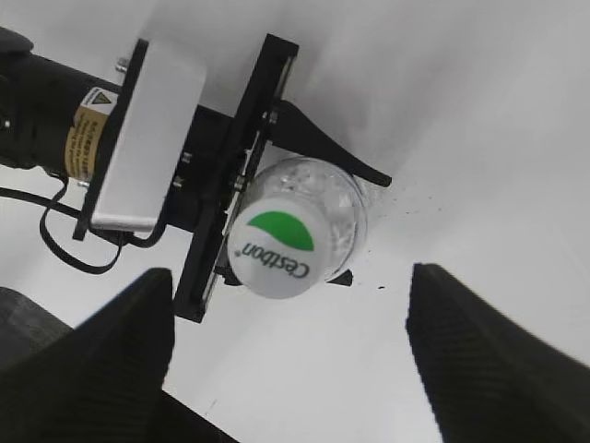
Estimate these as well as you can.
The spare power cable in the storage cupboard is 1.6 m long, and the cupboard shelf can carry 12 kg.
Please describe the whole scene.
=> A black robot arm with a silver box-shaped part reaches in from the left over a pale, plain surface, its jaws on either side of a clear bottle seen from above. The bottle has a white cap with a green shape and the word Cestbon on it. Two blurry dark fingers show at the bottom of the view, and a thin black cable loops beside the arm.
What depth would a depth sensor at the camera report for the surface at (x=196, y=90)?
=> 162 mm
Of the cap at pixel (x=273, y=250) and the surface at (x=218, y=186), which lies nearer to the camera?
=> the cap at pixel (x=273, y=250)
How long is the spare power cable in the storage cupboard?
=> The spare power cable is 1.6 m long.
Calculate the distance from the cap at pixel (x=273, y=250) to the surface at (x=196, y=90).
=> 67 mm
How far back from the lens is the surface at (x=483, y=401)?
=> 81 mm
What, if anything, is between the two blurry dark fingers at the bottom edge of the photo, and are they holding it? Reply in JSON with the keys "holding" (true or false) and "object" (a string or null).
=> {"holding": false, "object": null}
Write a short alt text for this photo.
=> A black robot gripper sits around a clear Cestbon bottle with a white cap, seen from above on a pale surface.
